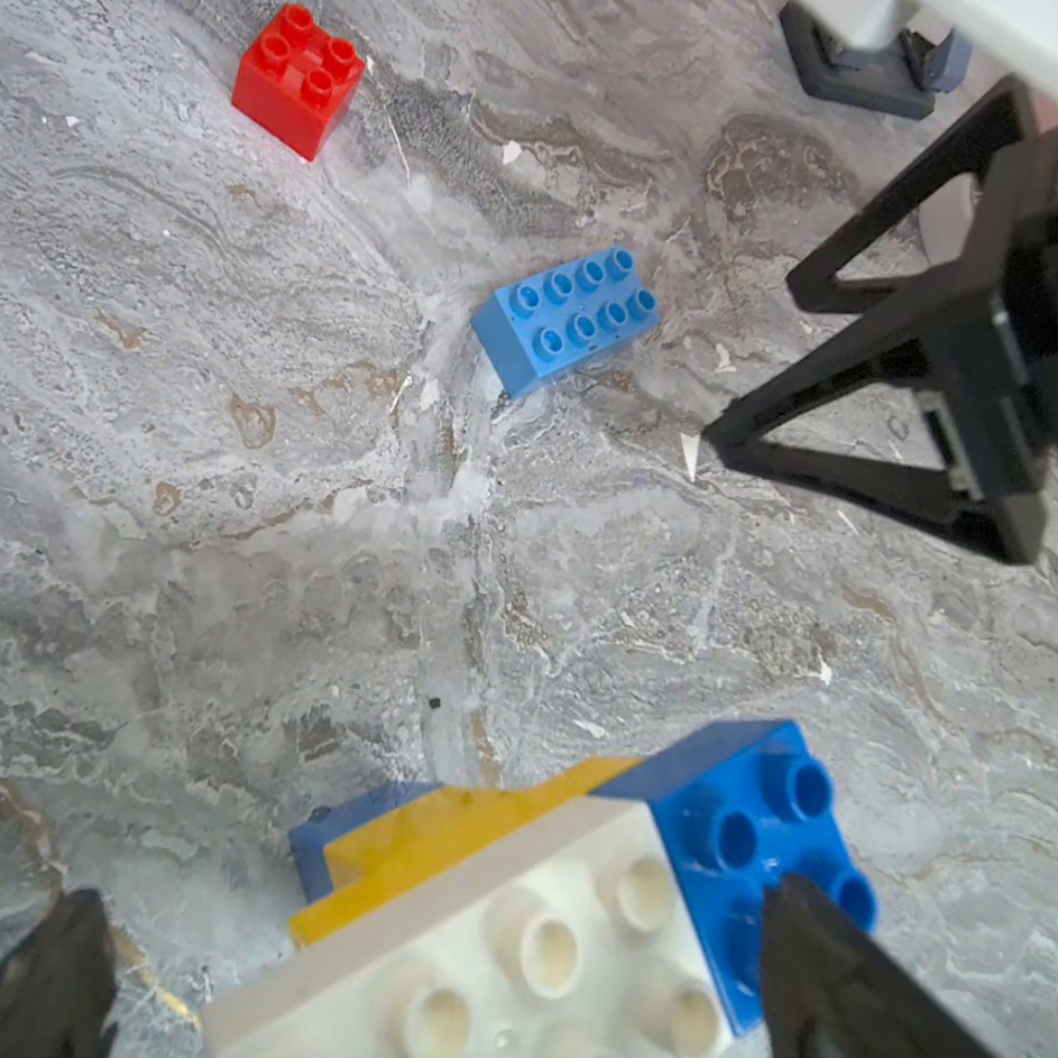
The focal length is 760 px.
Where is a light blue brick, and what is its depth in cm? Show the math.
Position in the image: (573, 311)
Opposite edges: (543, 271), (587, 358)
Span in the image = sqrt((587 - 543)^2 + (358 - 271)^2) = 97 px
True span: about 3.1 cm
Depth = focal length * true span / span in the image = 760 * 3.1 / 97 = 24.3 cm
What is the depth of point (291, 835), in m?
0.19
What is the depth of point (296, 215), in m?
0.25
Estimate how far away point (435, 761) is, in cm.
21.5
